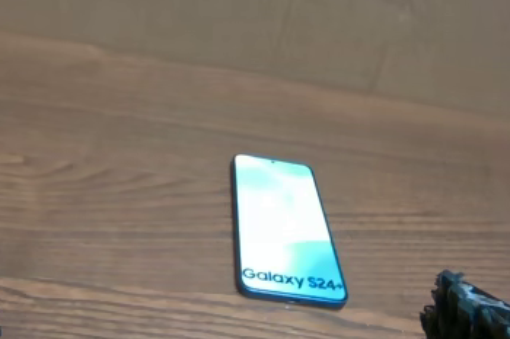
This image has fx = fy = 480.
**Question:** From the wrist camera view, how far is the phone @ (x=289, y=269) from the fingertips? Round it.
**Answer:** 24cm

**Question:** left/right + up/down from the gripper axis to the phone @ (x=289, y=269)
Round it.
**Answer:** 5cm right and 15cm down

